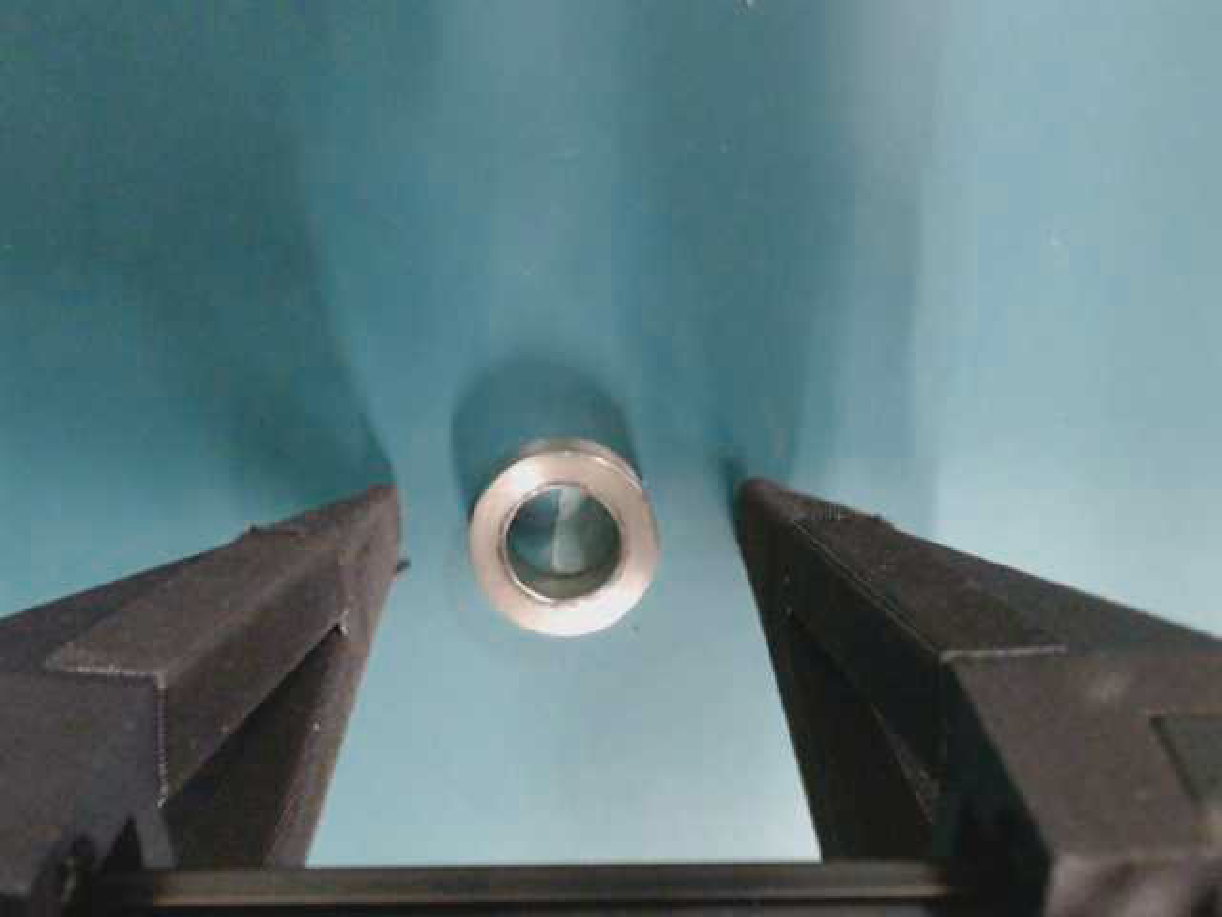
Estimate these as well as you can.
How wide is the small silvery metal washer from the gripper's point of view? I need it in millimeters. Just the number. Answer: 23
